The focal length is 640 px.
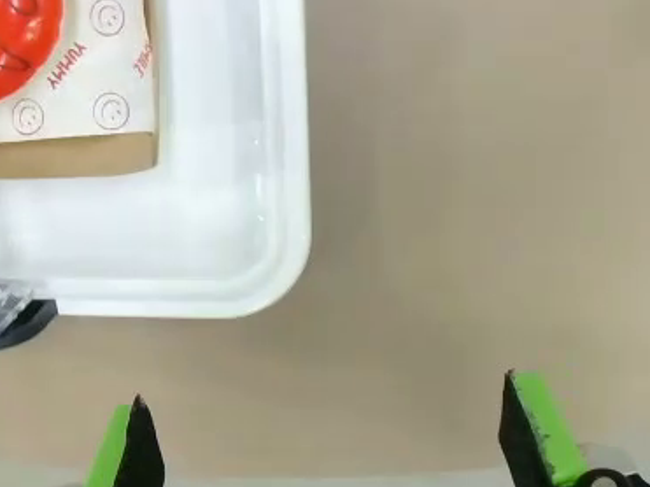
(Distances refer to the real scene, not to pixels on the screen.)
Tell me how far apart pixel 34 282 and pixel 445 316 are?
0.712 ft

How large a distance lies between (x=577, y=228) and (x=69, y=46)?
0.272m

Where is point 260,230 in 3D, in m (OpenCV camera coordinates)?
(-0.031, -0.006, 0.300)

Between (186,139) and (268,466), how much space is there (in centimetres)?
20.9

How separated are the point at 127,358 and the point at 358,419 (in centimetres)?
13.8

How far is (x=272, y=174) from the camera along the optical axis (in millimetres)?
279

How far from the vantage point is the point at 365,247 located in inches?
12.63

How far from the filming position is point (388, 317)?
33.7 centimetres

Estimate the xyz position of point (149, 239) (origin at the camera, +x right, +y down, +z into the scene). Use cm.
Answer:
(-8.6, -0.2, 30.2)

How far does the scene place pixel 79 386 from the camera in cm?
34.9

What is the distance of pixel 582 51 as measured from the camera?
0.286 m

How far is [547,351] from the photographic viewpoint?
1.146 ft

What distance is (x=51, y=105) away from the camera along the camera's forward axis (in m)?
0.279

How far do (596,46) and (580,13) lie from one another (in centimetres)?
1.9

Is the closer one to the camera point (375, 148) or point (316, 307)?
point (375, 148)

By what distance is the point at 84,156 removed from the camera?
0.902 ft

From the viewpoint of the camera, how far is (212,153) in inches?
11.41

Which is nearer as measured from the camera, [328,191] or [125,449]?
[125,449]

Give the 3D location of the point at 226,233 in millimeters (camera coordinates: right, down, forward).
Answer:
(-47, -5, 302)

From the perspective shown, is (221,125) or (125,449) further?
(221,125)

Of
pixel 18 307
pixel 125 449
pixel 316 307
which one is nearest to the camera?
pixel 125 449

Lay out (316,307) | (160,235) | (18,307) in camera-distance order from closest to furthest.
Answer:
(18,307) < (160,235) < (316,307)

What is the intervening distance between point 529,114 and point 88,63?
0.699 ft
